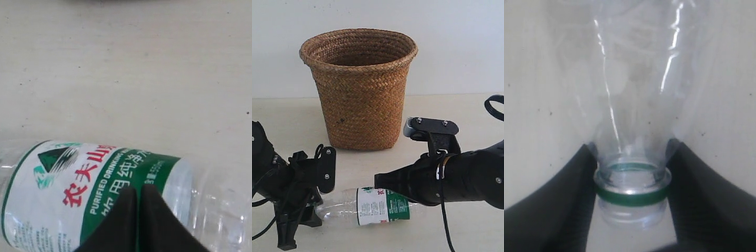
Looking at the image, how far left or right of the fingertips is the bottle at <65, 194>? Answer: Left 3.5 cm.
